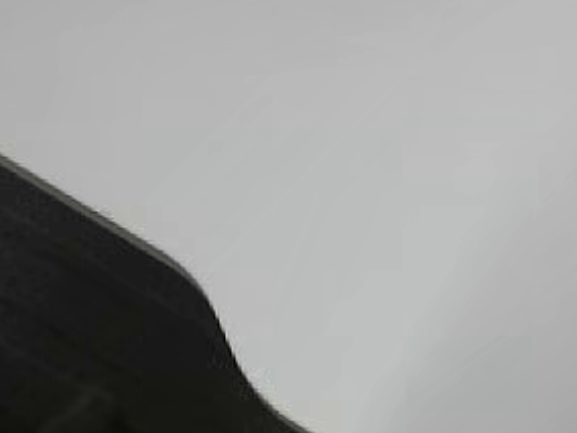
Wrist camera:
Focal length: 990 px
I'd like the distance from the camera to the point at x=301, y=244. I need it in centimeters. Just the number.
31.4
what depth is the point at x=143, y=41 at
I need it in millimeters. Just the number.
332
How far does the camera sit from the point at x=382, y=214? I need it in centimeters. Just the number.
31.4
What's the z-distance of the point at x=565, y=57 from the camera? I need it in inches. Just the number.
12.7
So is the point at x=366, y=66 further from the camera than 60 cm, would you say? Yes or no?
no
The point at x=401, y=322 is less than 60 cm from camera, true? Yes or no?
yes
